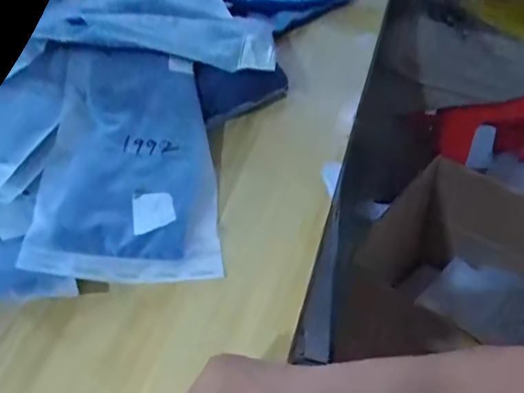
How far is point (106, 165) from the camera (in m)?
0.514
